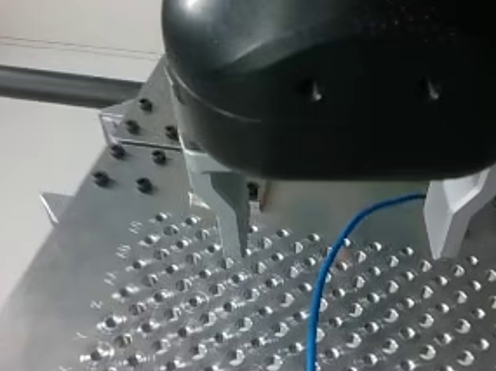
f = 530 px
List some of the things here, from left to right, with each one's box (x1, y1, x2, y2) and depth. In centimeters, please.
1. black metal bolt: [92, 171, 111, 188]; 36.0 cm
2. black metal bolt: [125, 120, 141, 134]; 40.0 cm
3. black metal bolt: [136, 178, 153, 193]; 35.6 cm
4. black metal bolt: [151, 150, 167, 165]; 37.7 cm

